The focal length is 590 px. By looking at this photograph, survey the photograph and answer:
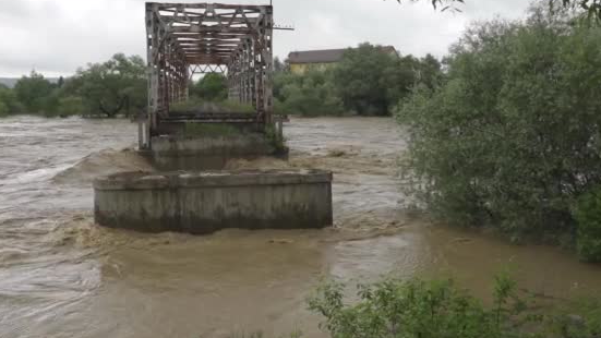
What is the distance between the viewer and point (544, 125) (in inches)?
345

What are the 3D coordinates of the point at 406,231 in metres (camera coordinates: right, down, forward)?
(1.92, 1.14, 10.59)

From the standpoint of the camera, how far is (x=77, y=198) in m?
14.9

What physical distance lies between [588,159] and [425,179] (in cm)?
319

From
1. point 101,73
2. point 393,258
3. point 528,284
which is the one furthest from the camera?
point 101,73

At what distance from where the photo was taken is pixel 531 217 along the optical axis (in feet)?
30.0

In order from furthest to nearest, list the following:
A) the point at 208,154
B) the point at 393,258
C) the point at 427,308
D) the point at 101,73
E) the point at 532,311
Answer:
the point at 101,73 → the point at 208,154 → the point at 393,258 → the point at 532,311 → the point at 427,308

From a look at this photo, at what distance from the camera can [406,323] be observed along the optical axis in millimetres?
3980

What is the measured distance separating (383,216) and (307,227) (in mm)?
2244

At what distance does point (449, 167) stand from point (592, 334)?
229 inches

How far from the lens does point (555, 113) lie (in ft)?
27.9

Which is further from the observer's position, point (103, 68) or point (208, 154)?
point (103, 68)

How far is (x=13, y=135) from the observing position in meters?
37.0

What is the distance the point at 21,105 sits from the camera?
253ft

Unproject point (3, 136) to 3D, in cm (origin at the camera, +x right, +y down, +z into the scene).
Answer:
(-1804, -196, 3585)

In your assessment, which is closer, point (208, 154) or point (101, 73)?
point (208, 154)

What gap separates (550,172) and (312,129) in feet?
119

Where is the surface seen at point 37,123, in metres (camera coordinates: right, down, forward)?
(-23.97, -4.13, 53.72)

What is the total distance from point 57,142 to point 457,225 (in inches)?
1119

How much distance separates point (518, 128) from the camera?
8.95 meters

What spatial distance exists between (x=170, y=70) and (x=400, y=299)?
2846 centimetres

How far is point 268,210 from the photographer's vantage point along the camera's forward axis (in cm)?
1017

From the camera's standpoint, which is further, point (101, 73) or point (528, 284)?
point (101, 73)
